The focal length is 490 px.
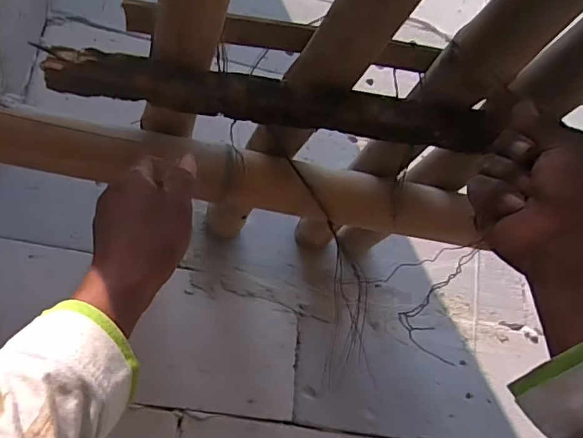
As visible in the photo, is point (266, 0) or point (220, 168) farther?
point (266, 0)

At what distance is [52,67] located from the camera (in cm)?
39.1

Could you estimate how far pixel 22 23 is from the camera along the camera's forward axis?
696 mm

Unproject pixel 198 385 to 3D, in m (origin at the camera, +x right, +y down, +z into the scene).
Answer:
(-0.133, 0.236, 0.673)

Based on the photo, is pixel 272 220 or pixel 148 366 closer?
pixel 148 366

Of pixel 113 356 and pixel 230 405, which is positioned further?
pixel 230 405

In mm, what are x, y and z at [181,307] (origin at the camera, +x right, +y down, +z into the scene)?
(-163, 131, 708)

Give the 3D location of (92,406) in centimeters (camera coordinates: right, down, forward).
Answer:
(-9.8, 9.2, 22.6)

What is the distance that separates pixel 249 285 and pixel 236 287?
2.1 centimetres

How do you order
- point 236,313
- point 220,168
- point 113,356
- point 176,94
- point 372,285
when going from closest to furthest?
1. point 113,356
2. point 176,94
3. point 220,168
4. point 236,313
5. point 372,285

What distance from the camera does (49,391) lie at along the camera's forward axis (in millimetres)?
211

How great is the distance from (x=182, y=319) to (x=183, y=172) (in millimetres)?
394

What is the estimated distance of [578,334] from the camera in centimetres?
27.7

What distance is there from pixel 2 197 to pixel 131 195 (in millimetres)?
453

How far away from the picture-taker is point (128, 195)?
12.63 inches

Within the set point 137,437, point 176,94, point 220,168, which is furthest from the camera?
point 137,437

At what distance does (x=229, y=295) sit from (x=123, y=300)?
46.7 cm

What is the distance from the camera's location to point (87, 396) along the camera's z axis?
225 millimetres

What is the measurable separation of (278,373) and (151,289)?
18.20 inches

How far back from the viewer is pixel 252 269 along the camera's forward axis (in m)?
0.760

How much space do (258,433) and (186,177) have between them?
0.459 m

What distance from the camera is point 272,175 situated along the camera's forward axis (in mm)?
512

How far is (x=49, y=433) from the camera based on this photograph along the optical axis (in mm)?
201
